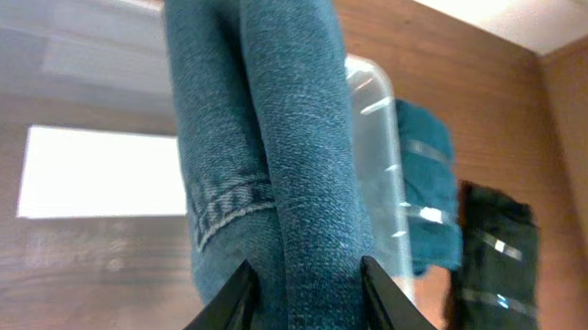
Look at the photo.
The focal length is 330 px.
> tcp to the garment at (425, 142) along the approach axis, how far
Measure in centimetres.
26.9 cm from the fingertips.
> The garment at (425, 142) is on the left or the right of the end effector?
I'd say right.
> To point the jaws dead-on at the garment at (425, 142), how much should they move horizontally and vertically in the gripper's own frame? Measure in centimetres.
It's 12.5 cm to the right and 7.2 cm down in the gripper's frame.
